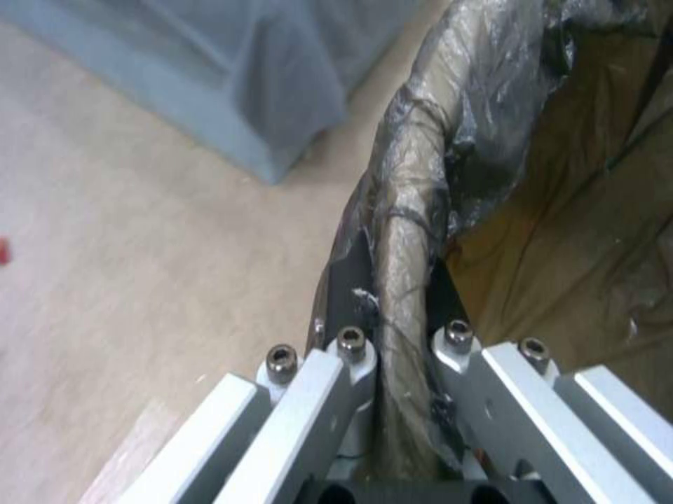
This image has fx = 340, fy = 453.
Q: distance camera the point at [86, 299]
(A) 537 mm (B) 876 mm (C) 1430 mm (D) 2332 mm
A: (A)
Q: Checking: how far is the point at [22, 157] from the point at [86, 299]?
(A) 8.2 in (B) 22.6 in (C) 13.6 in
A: (C)
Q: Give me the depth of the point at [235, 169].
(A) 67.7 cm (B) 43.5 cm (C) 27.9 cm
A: (A)
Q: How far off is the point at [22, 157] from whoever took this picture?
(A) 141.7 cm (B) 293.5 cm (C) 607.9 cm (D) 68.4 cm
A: (D)
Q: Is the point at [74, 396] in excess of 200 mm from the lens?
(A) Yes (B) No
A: (A)
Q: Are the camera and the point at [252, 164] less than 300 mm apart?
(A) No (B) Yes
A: (A)
